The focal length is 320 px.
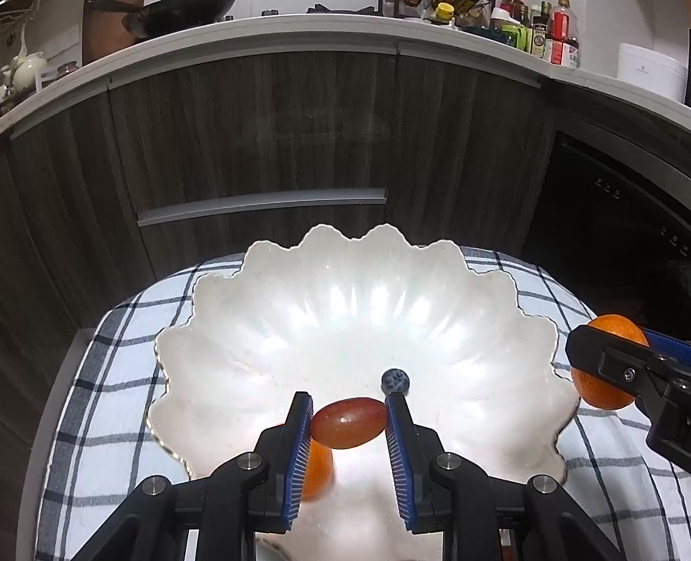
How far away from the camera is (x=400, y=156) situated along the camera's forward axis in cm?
65.7

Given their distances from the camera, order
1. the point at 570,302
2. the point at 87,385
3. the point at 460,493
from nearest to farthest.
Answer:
the point at 460,493 → the point at 87,385 → the point at 570,302

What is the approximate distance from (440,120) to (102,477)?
770mm

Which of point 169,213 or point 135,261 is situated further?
point 135,261

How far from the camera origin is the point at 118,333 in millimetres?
268

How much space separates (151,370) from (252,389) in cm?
10.1

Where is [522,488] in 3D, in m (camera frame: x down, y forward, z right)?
(0.050, 0.058, 0.044)

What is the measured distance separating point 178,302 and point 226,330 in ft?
0.363

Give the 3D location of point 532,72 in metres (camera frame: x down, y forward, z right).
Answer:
(-0.495, 0.532, 0.420)

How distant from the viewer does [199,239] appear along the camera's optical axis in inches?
27.61

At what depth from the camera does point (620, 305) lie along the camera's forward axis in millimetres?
463

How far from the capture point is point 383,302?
299 mm

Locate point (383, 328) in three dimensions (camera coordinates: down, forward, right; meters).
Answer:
(0.043, 0.286, 0.035)

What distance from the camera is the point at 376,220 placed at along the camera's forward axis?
747mm

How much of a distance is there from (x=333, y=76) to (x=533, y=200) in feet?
1.860

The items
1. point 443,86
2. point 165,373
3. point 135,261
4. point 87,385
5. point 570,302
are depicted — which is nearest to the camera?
point 165,373

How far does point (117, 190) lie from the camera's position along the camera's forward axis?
0.581m

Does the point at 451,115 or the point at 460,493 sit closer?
the point at 460,493

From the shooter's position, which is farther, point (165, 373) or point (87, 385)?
point (87, 385)

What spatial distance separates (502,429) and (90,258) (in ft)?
3.061

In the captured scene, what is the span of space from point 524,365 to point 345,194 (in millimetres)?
562

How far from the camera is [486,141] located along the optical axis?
0.647 metres

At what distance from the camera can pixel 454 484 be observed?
0.197ft
